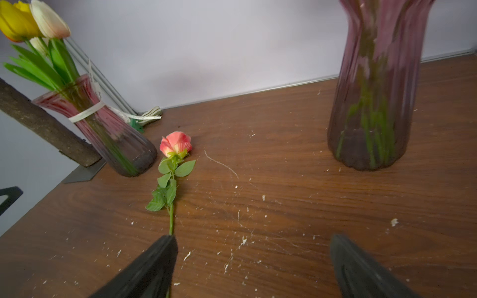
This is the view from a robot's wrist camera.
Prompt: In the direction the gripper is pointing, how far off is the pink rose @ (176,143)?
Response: 30.3 centimeters

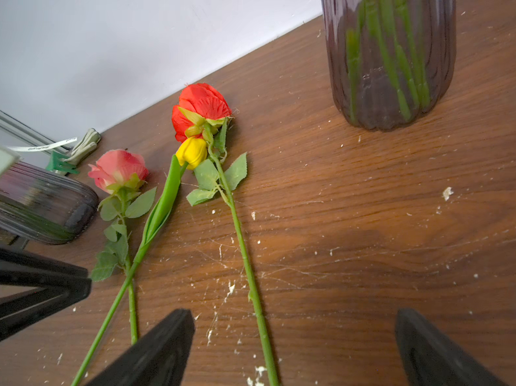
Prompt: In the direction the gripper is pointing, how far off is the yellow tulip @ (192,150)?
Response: 23.2 centimeters

